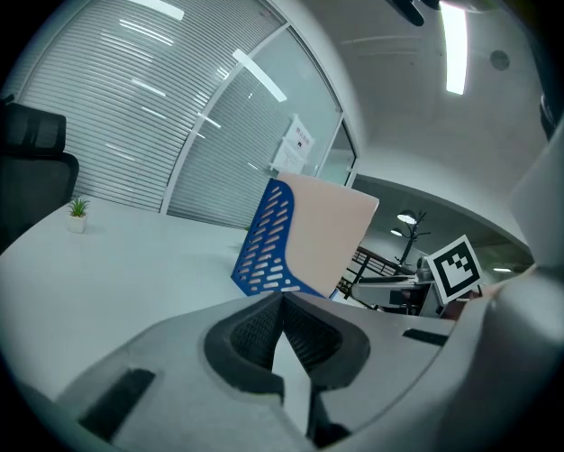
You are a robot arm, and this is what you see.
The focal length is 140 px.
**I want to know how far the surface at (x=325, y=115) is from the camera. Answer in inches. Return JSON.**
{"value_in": 42.8}

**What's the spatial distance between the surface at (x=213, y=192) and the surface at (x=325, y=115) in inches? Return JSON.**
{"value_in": 50.0}

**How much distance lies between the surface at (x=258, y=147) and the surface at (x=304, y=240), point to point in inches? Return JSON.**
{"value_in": 30.9}

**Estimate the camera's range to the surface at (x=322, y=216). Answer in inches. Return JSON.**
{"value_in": 10.5}

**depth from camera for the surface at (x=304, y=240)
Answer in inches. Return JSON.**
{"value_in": 11.0}

